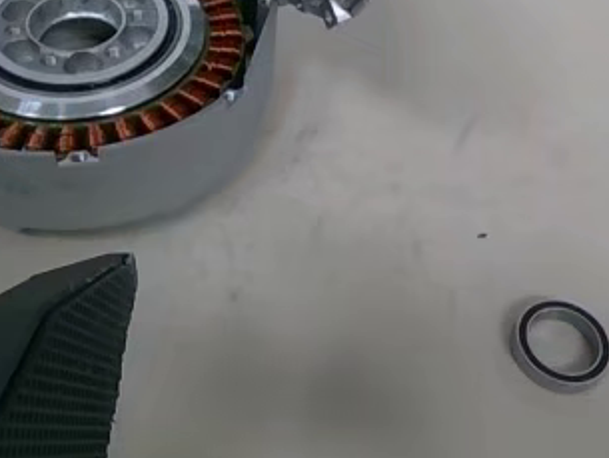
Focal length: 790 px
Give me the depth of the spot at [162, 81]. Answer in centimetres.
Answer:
Somewhere near 17 centimetres.
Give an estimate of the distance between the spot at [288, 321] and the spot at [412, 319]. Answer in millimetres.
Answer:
It's about 27 millimetres.
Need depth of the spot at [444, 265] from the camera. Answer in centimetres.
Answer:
It's 18 centimetres away.
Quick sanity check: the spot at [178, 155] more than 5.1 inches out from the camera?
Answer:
yes
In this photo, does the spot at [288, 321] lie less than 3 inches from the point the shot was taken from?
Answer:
no
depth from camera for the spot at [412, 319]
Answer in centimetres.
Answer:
It's roughly 17 centimetres from the lens.
